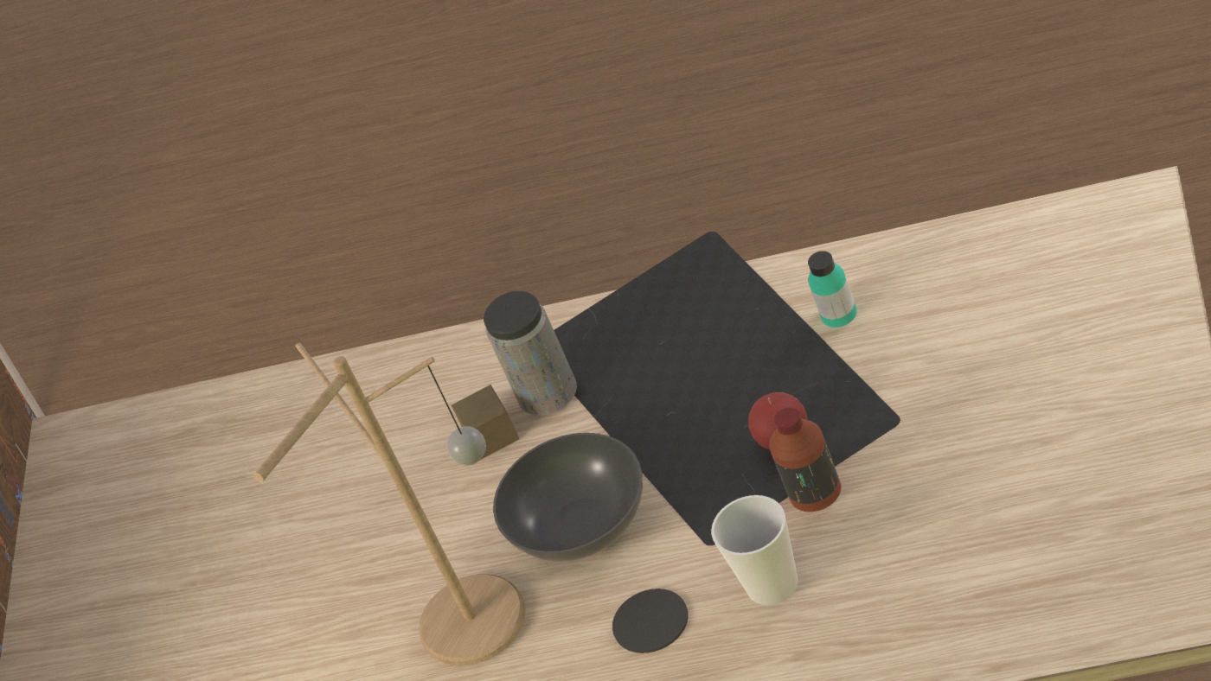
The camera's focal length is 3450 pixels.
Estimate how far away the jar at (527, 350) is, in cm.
435.9
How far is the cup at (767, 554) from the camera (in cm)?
389.3
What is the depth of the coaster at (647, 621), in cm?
389.2
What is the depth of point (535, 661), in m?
3.91
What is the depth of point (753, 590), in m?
3.85
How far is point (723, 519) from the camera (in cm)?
384.3
